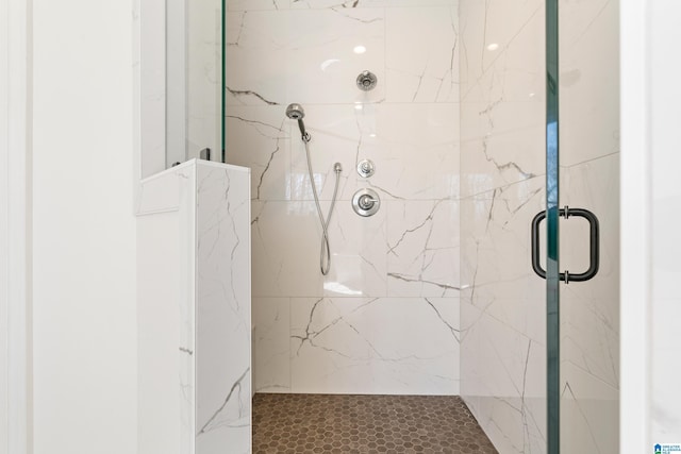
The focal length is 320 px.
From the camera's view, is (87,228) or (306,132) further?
(306,132)

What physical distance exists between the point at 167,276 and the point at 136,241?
0.73 ft

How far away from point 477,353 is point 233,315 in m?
1.32

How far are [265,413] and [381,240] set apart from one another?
1032mm

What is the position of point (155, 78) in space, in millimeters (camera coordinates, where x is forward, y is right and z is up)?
(732, -428, 345)

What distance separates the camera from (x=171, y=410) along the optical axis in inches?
23.5

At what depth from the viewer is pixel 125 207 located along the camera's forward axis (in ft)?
2.54

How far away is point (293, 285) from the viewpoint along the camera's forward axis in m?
1.75

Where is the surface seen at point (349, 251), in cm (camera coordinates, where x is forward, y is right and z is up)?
(174, 5, -13)

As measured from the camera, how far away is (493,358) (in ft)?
4.39

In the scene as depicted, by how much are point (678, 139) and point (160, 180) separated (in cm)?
76

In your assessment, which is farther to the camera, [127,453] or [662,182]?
[127,453]

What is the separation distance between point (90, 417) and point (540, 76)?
62.7 inches

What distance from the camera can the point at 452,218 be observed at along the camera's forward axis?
1717 mm

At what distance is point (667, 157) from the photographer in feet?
0.97

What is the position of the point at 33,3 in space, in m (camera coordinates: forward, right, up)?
(0.77, -0.75, 0.54)

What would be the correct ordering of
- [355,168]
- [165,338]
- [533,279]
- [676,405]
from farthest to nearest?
[355,168] → [533,279] → [165,338] → [676,405]

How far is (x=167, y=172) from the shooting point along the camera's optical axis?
61 cm

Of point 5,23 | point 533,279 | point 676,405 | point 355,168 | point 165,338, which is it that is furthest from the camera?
point 355,168

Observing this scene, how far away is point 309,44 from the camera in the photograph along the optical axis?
175cm

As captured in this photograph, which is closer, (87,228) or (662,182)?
(662,182)

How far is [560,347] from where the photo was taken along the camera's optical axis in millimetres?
458

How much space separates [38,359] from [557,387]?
111cm
